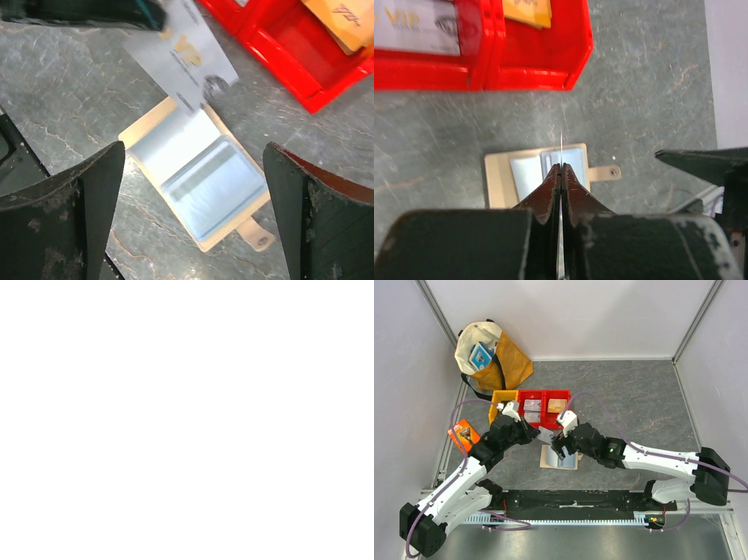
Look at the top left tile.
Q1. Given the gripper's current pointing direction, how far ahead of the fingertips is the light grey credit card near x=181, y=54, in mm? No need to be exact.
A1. Approx. 73 millimetres

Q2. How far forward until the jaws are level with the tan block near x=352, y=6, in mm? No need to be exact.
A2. Approx. 203 millimetres

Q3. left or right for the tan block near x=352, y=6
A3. Right

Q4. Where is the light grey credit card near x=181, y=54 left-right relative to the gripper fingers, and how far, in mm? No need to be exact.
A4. Left by 8 millimetres

